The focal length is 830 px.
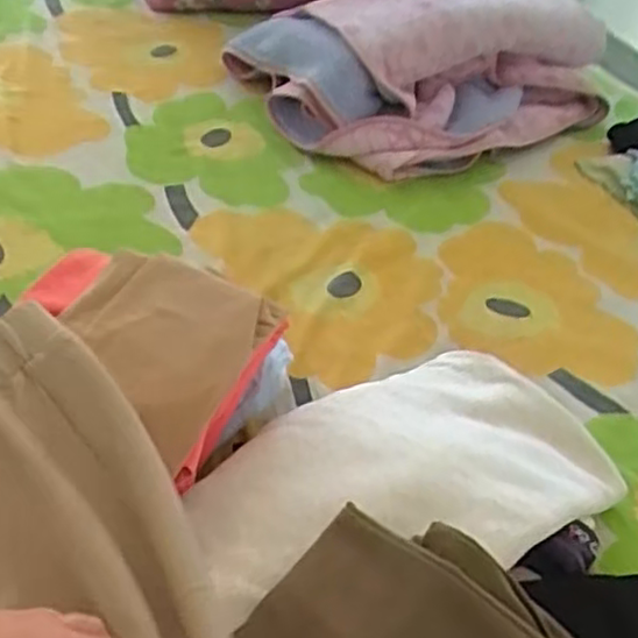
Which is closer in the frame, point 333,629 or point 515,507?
point 333,629

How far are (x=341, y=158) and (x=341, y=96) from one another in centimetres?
8.6

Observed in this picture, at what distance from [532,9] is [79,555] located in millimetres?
1026

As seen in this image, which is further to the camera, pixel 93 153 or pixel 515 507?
pixel 93 153

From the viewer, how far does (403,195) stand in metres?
1.112

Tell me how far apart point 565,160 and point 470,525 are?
74.0 cm

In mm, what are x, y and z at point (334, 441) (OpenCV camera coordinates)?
(12, 96, 644)

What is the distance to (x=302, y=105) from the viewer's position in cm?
114.2

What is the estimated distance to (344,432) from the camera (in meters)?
0.654

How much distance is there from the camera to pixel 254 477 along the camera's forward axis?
2.095ft

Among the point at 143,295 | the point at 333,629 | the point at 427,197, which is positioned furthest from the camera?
the point at 427,197

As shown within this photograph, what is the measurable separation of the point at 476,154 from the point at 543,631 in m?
0.741

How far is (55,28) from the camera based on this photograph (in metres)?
1.433

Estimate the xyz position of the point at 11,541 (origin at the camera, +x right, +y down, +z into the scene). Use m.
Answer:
(-0.206, 0.149, 0.544)

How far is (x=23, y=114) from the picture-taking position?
1252 millimetres

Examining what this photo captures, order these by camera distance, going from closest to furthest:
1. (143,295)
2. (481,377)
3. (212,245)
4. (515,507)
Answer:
(515,507)
(143,295)
(481,377)
(212,245)

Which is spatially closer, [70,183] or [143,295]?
[143,295]

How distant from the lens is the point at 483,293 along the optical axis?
0.964 metres

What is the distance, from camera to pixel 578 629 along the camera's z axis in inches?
22.89

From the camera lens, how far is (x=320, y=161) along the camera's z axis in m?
1.115

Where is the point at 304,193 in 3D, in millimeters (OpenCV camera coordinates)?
(-20, -167, 1109)

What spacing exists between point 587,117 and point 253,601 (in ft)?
3.115

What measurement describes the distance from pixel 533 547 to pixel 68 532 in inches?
12.95
